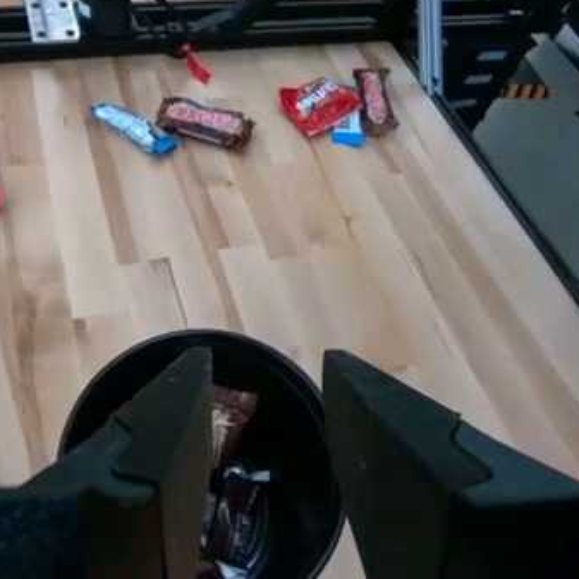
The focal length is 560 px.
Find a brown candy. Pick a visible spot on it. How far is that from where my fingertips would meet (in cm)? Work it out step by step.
Where the fingertips would meet: at (271, 372), depth ~ 11.0 cm
Brown candy: at (220, 126), depth ~ 55.9 cm
Forward = object depth - fingertip depth = 55.9 - 11.0 = 44.9 cm
Right of the fingertips ~ -0.9 cm
Down from the fingertips ~ -16.8 cm
Distance = sqrt(forward**2 + right**2 + down**2) = sqrt(44.9**2 + (-0.9)**2 + (-16.8)**2) = 47.9 cm
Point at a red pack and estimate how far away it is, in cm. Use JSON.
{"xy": [323, 100], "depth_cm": 60.6}
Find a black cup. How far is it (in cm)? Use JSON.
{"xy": [280, 447], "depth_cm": 35.6}
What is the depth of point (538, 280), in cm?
52.7
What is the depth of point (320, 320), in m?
0.469
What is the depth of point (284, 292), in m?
0.479
